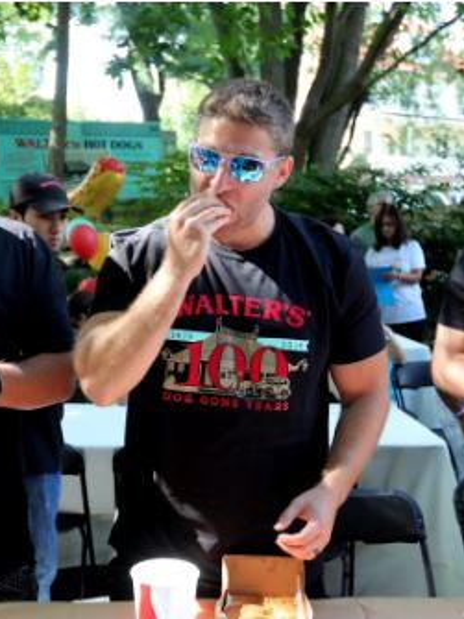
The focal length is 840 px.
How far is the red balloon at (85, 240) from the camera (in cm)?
593.4
